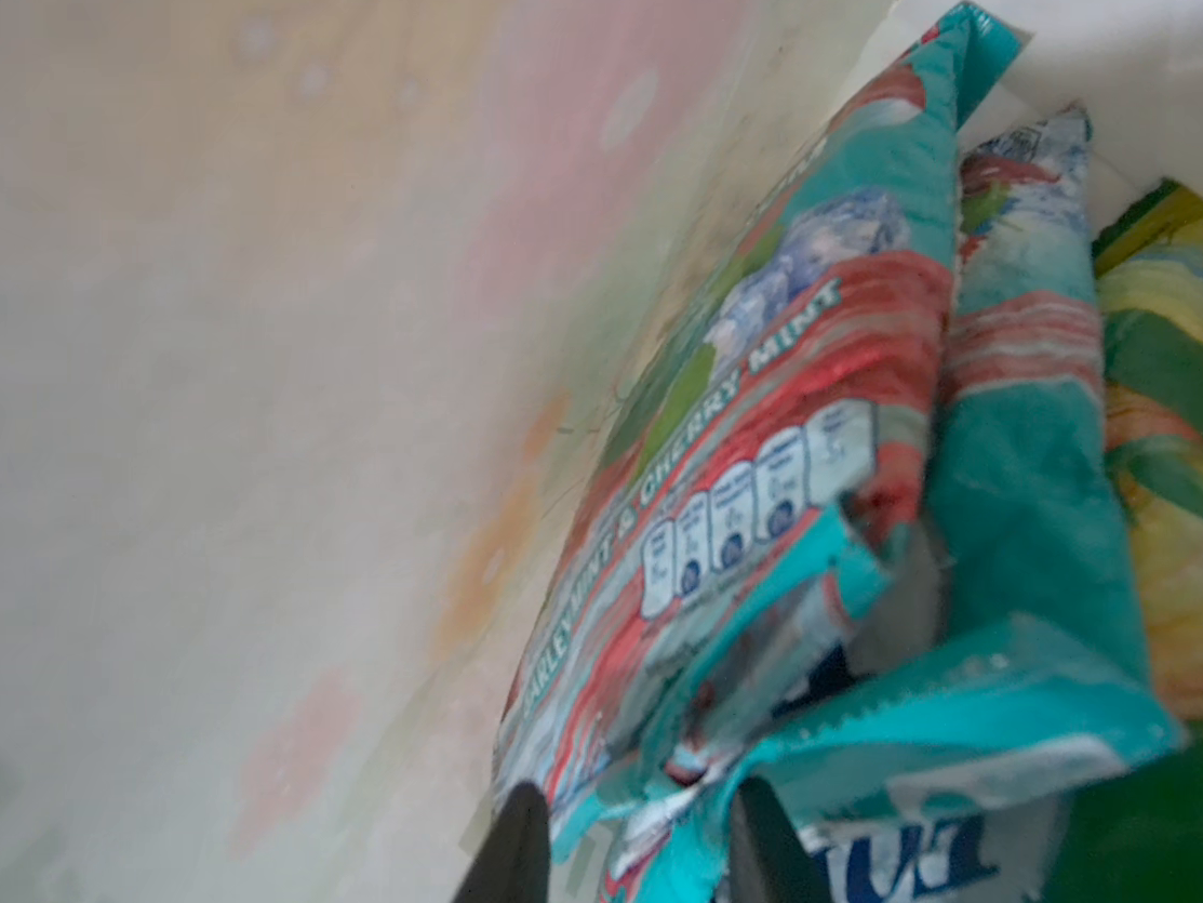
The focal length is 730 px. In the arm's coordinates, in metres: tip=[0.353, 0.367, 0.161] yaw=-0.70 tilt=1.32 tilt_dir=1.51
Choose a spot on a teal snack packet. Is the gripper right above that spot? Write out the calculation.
Teal snack packet: pixel (753, 392)
Spot straight below the gripper: (649, 821)
Offset right in the picture ≈ 0.017 m
Offset up in the picture ≈ 0.053 m
Picture right, in the arm's axes = (cos(yaw), sin(yaw)) = (cos(-0.70), sin(-0.70)) = (0.765, -0.644)
Picture up, in the arm's axes = (-sin(yaw), cos(yaw)) = (0.644, 0.765)
Move = offset right × picture right + offset up × picture up = 0.017 × (0.765, -0.644) + 0.053 × (0.644, 0.765) = (0.047, 0.030) m
Target = tip + move = (0.353, 0.367) + (0.047, 0.030) = (0.400, 0.397) m
Length of the move = √(0.047² + 0.030²) = 0.056 m
Lined up (within 0.02 m)? 0.056 ≥ 0.02, so no
